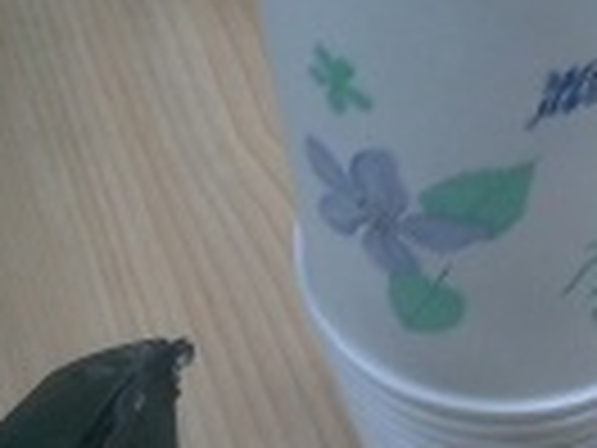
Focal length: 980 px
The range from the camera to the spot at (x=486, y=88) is 10.5 centimetres.
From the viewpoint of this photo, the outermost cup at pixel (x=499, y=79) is 10.4 centimetres away.
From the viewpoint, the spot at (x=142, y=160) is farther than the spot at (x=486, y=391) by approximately 18.3 centimetres.
